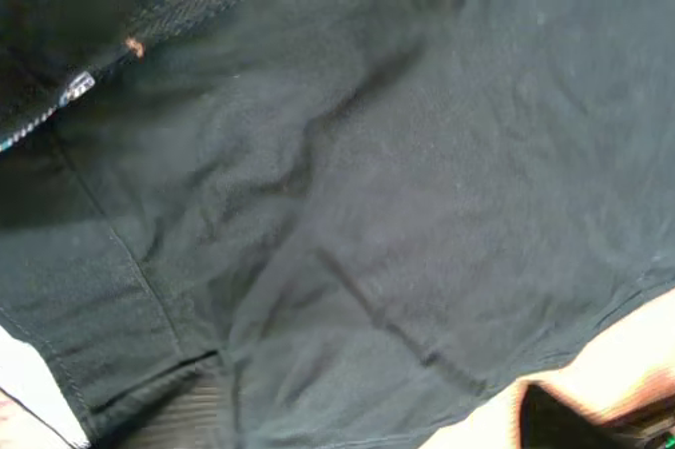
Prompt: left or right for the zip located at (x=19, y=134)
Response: left

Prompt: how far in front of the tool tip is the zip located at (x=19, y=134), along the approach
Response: 4.3 cm

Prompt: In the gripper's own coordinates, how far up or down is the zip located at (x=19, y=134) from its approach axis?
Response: up by 4.8 cm

